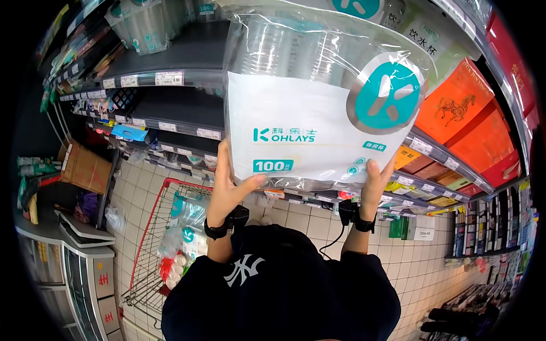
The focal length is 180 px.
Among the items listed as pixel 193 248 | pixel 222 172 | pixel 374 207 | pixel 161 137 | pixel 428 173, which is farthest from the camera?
pixel 161 137

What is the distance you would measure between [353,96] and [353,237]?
1.208ft

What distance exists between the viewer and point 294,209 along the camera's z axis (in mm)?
1548

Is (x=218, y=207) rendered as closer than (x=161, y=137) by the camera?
Yes

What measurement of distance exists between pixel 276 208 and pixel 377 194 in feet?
4.220

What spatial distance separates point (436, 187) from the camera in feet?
1.944

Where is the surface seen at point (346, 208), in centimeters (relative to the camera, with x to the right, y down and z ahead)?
(15.0, 8.8, 35.1)

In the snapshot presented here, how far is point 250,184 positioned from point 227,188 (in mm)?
45

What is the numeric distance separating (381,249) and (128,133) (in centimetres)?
236.8

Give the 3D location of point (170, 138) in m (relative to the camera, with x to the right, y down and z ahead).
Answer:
(-0.575, -0.161, 0.812)

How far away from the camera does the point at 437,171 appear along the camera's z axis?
497mm

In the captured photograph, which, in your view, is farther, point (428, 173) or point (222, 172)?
point (428, 173)

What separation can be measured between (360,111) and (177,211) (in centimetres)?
92.8

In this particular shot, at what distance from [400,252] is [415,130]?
6.170ft

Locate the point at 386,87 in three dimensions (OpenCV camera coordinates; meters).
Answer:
(0.109, -0.080, 0.136)

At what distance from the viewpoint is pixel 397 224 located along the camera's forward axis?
1447 millimetres

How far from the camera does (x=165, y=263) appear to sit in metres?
0.642

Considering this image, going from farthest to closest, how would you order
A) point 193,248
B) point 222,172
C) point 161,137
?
point 161,137 → point 193,248 → point 222,172

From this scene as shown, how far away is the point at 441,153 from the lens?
36.1cm

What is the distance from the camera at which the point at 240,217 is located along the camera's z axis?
0.331 metres

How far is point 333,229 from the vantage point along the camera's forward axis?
1.506m

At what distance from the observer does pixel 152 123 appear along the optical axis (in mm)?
583
